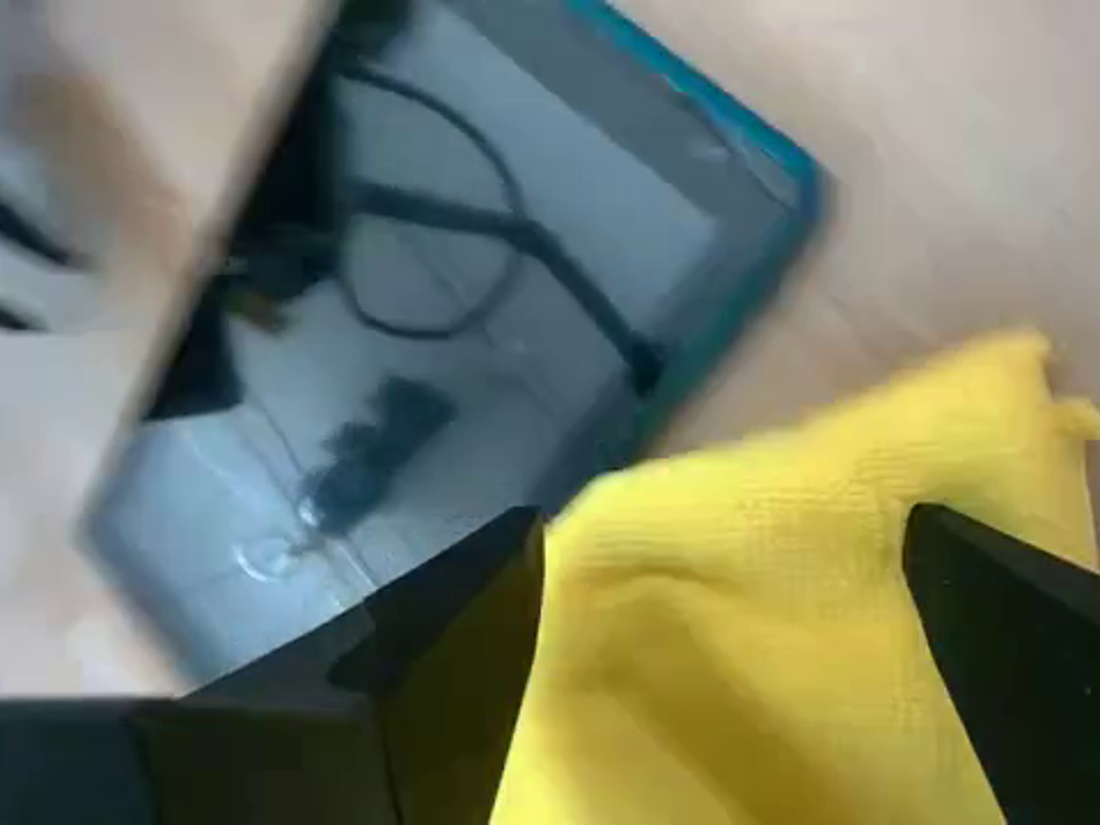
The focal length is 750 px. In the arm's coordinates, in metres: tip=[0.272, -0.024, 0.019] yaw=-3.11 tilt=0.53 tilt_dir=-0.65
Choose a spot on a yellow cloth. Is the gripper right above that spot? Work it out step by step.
Yellow cloth: at (739, 702)
Where the gripper would land: (754, 536)
Offset right in the picture: about -0.004 m
Offset up in the picture: about -0.028 m
Picture right, in the arm's axes = (cos(yaw), sin(yaw)) = (cos(-3.11), sin(-3.11)) = (-1.000, -0.032)
Picture up, in the arm's axes = (-sin(yaw), cos(yaw)) = (0.032, -1.000)
Move = offset right * picture right + offset up * picture up = -0.004 * (-1.000, -0.032) + (-0.028) * (0.032, -1.000) = (0.003, 0.028) m
Goal = tip + move = (0.272, -0.024) + (0.003, 0.028) = (0.275, 0.004) m
Distance to move = sqrt(0.003^2 + 0.028^2) = 0.028 m
Lined up (within 0.02 m)? 0.028 >= 0.02, so no
